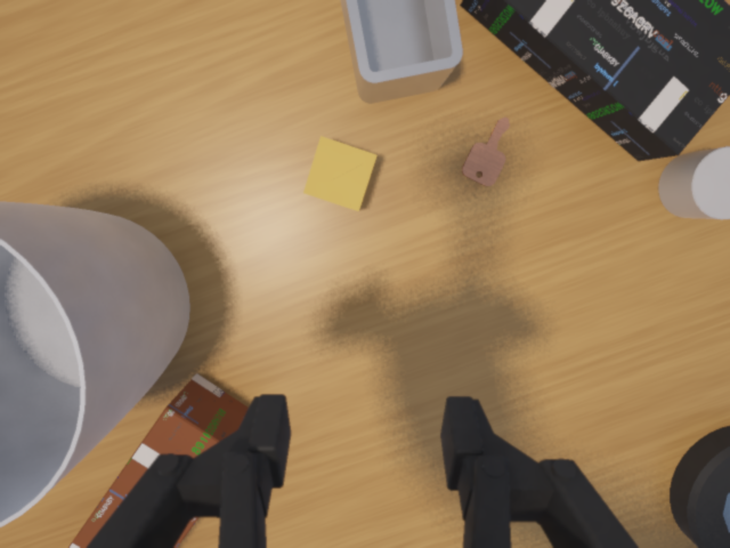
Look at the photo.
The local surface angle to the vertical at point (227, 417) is 0°.
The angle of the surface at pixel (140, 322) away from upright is 1°.
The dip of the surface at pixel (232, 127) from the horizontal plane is 0°.
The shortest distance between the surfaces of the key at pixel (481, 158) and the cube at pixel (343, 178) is 51 mm.
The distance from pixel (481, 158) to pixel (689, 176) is 109 mm.
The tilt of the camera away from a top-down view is 8°.
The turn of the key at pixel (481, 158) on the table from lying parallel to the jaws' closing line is 66°.
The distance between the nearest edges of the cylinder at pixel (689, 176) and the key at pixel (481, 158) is 93 mm.
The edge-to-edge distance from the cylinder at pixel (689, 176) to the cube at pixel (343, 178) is 167 mm.
